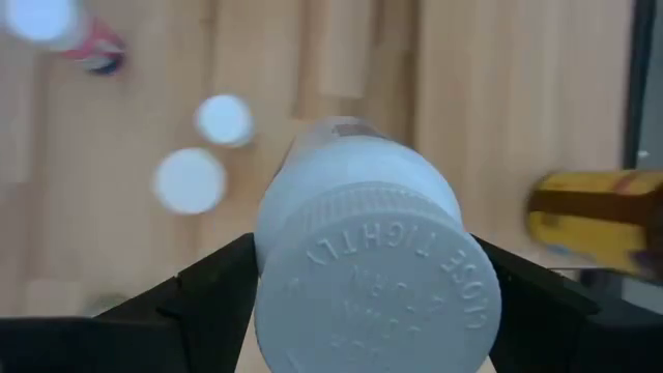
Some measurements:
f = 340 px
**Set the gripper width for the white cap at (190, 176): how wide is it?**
1.8 in

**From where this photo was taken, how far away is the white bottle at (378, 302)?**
2.6 in

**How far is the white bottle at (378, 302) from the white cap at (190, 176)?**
7.7 in

